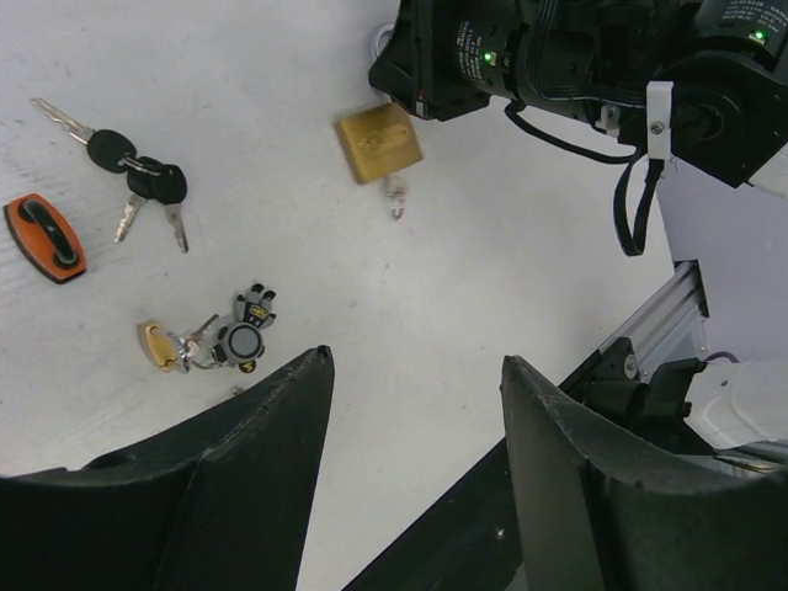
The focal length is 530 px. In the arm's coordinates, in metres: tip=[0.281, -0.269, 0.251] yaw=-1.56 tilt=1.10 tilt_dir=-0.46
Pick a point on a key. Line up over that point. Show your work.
Key: pixel (111, 147)
Spot straight below the gripper: (177, 337)
Error right in the picture ≈ -0.040 m
Error up in the picture ≈ 0.110 m
Picture right, in the arm's axes = (cos(yaw), sin(yaw)) = (cos(-1.56), sin(-1.56)) = (0.011, -1.000)
Picture up, in the arm's axes = (-sin(yaw), cos(yaw)) = (1.000, 0.011)
Move = error right × picture right + error up × picture up = -0.040 × (0.011, -1.000) + 0.110 × (1.000, 0.011) = (0.110, 0.041) m
Target = tip + move = (0.281, -0.269) + (0.110, 0.041) = (0.391, -0.228) m
Length of the move = √(0.110² + 0.041²) = 0.117 m
Already lined up (within 0.02 m)? 0.117 ≥ 0.02, so no
